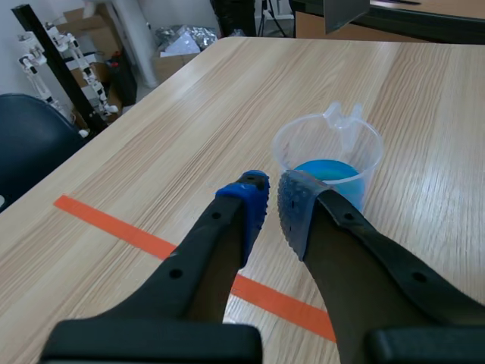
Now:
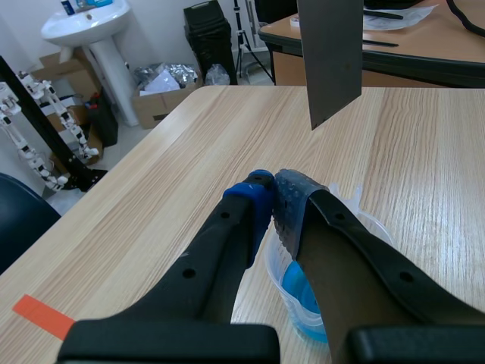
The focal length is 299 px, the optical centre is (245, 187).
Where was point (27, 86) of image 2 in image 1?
[53, 38]
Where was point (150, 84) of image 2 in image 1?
[171, 46]
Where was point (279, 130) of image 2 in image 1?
[294, 75]
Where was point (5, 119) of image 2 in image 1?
[32, 68]
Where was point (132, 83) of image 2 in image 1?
[153, 43]
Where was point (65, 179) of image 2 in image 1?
[85, 133]
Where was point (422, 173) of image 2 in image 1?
[423, 114]
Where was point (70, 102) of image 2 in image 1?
[92, 59]
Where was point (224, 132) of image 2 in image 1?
[242, 76]
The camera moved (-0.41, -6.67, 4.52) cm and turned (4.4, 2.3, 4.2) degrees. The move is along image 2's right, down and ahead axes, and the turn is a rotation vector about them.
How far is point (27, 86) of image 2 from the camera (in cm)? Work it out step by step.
Match in image 1: (53, 38)
Lens distortion: small
Without the rotation = (53, 38) rotated by (-4.4, -2.3, -4.2) degrees = (33, 77)
Parallax in y = 77 - 86 = -9 px, too small to triangulate
Depth by eye ≈ 148.0 cm
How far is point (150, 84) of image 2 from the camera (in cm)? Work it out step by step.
Match in image 1: (171, 46)
Lens distortion: small
Without the rotation = (171, 46) rotated by (-4.4, -2.3, -4.2) degrees = (152, 78)
Parallax in y = 78 - 84 = -6 px, too small to triangulate
Depth by eye ≈ 213.3 cm
